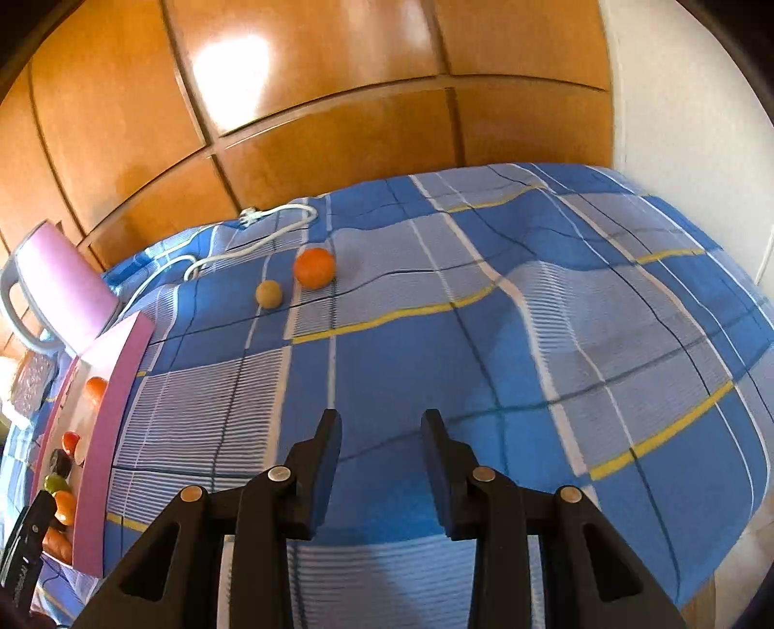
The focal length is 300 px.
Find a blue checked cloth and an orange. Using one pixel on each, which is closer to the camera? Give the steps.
Blue checked cloth: at (581, 335), depth ≈ 16.9 cm
Orange: at (315, 265), depth ≈ 25.4 cm
Depths: 16.9 < 25.4
Closer to the camera: blue checked cloth
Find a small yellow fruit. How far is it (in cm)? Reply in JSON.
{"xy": [270, 291], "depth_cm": 25.8}
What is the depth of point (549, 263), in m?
0.215
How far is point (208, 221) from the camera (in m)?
0.444
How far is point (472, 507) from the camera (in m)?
0.067
